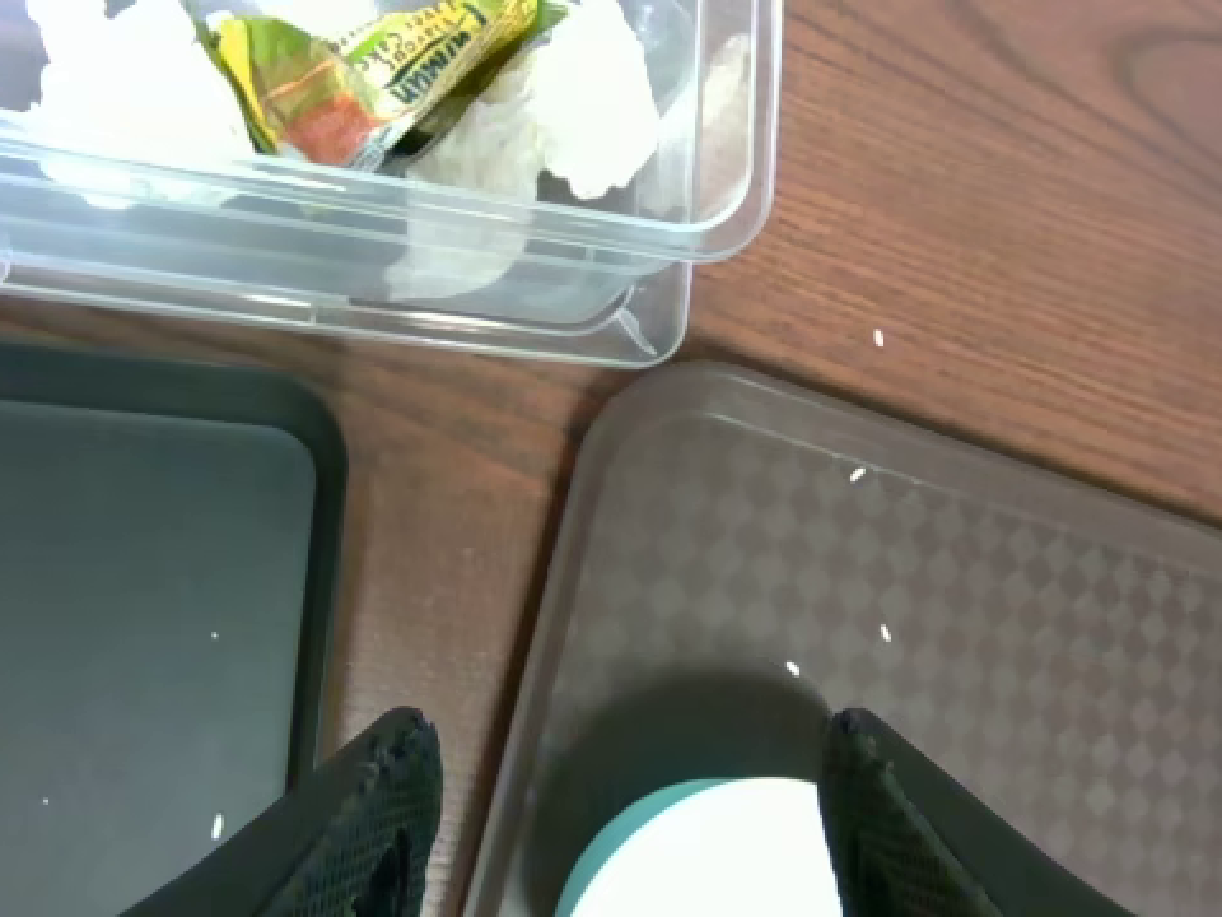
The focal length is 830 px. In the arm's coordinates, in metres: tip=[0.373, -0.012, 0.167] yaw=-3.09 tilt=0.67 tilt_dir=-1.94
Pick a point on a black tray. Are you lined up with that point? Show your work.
Black tray: pixel (72, 505)
Going straight down, the gripper lands at: (449, 643)
Gap right in the picture ≈ -0.106 m
Gap up in the picture ≈ 0.040 m
Picture right, in the arm's axes = (cos(yaw), sin(yaw)) = (cos(-3.09), sin(-3.09)) = (-0.999, -0.052)
Picture up, in the arm's axes = (-sin(yaw), cos(yaw)) = (0.052, -0.999)
Move = gap right × picture right + gap up × picture up = -0.106 × (-0.999, -0.052) + 0.040 × (0.052, -0.999) = (0.108, -0.034) m
New position = tip + move = (0.373, -0.012) + (0.108, -0.034) = (0.481, -0.046) m
Distance to move = √(0.108² + (-0.034)²) = 0.113 m
Lined up (within 0.02 m)? 0.113 ≥ 0.02, so no
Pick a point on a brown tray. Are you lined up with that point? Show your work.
Brown tray: pixel (1159, 683)
Going straight down, the gripper lands at: (449, 643)
Gap right in the picture ≈ 0.287 m
Gap up in the picture ≈ -0.019 m
Picture right, in the arm's axes = (cos(yaw), sin(yaw)) = (cos(-3.09), sin(-3.09)) = (-0.999, -0.052)
Picture up, in the arm's axes = (-sin(yaw), cos(yaw)) = (0.052, -0.999)
Move = gap right × picture right + gap up × picture up = 0.287 × (-0.999, -0.052) + (-0.019) × (0.052, -0.999) = (-0.288, 0.004) m
New position = tip + move = (0.373, -0.012) + (-0.288, 0.004) = (0.085, -0.008) m
Distance to move = √((-0.288)² + 0.004²) = 0.288 m
Lined up (within 0.02 m)? 0.288 ≥ 0.02, so no
